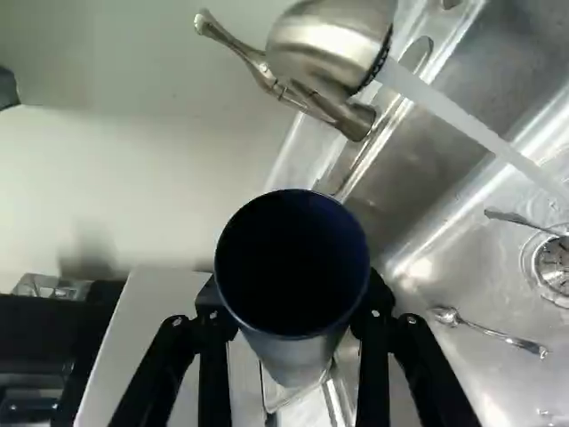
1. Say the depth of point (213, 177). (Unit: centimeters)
The camera is 46.9 cm from point (213, 177).
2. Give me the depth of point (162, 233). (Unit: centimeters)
Around 53.9 cm.
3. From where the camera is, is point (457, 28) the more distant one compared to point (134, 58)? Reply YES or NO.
NO
